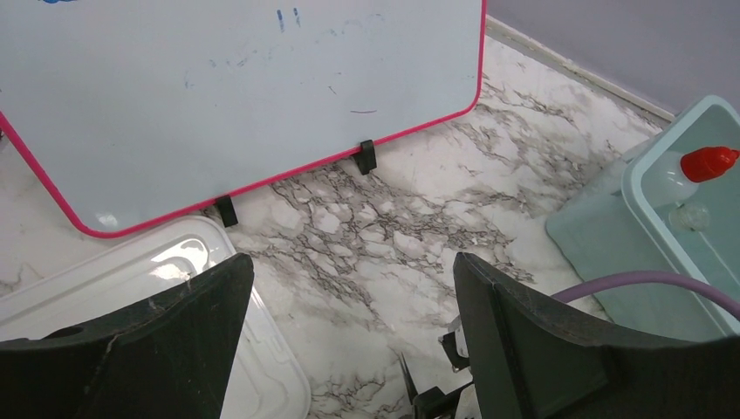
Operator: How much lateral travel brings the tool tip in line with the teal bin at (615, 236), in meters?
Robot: Measured sideways from the fingers, the position of the teal bin at (615, 236) is 0.25 m right.
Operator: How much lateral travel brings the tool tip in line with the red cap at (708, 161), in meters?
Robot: Measured sideways from the fingers, the position of the red cap at (708, 161) is 0.36 m right.
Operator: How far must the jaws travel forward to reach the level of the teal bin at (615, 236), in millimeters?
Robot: The teal bin at (615, 236) lies ahead of the gripper tips, along the gripper axis, by 145 mm.
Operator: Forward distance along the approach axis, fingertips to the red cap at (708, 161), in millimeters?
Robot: To be level with the red cap at (708, 161), the gripper must still advance 206 mm.
